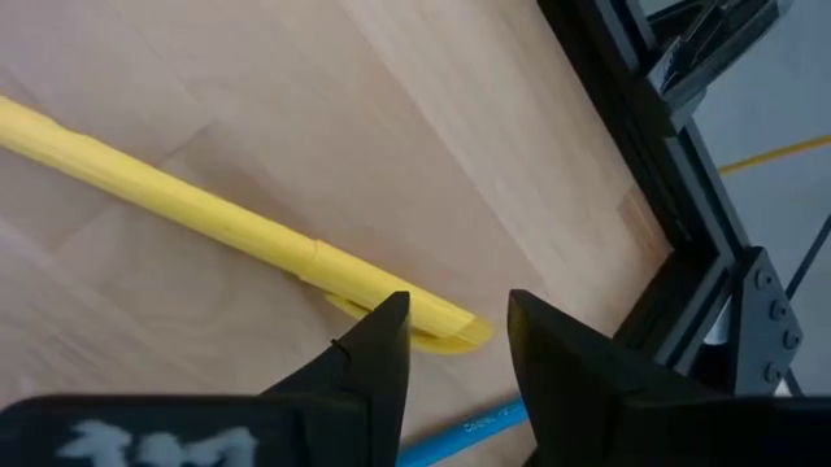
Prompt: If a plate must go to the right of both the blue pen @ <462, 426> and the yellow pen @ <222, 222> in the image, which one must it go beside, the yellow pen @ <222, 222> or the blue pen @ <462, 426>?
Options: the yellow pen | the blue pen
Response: the blue pen

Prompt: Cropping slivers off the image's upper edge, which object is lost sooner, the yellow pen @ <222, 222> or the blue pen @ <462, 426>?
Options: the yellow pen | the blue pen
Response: the yellow pen

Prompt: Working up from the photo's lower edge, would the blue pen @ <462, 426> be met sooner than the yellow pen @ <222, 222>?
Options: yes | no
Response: yes

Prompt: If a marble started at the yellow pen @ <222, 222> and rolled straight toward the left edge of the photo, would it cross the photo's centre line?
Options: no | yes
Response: no

